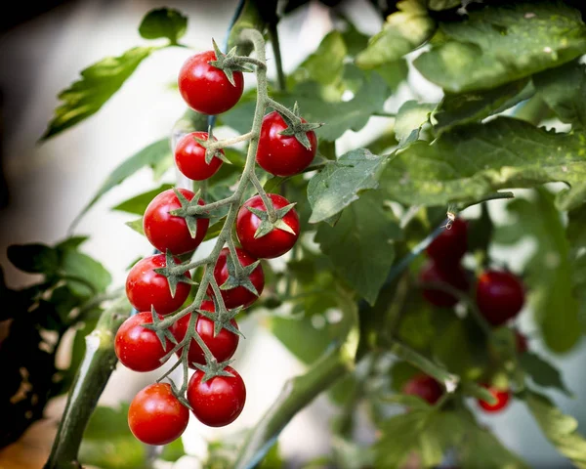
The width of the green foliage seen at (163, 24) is 2.4 cm.
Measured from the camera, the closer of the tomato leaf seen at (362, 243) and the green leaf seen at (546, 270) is the tomato leaf.
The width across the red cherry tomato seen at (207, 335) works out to 2.7 cm.
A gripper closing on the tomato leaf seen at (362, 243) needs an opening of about 3.5 cm.
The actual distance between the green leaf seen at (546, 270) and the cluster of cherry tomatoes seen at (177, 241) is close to 40.7 cm.
